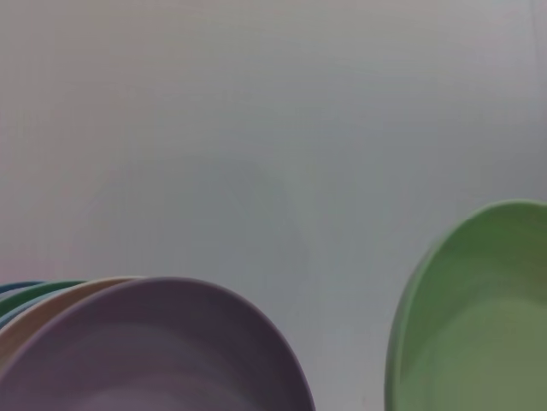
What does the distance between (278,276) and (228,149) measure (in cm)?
13.5

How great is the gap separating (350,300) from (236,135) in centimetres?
21.2

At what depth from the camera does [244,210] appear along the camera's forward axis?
512mm

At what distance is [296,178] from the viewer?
53.8 cm

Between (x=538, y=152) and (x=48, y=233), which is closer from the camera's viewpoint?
(x=48, y=233)

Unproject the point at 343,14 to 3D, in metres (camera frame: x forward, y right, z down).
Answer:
(0.576, 0.083, -0.212)

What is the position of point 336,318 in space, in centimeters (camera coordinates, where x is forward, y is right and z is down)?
(54.6, 7.2, 11.6)

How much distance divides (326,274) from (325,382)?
0.356ft

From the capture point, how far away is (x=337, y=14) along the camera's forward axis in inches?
22.54

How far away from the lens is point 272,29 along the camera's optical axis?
53.7 centimetres

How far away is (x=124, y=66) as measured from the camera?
47.5 cm

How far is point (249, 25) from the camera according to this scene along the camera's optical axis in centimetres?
52.7

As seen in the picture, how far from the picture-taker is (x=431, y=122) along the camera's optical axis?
625mm

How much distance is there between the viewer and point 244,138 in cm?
51.8

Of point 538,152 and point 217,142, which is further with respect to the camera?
point 538,152

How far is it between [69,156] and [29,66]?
81 millimetres

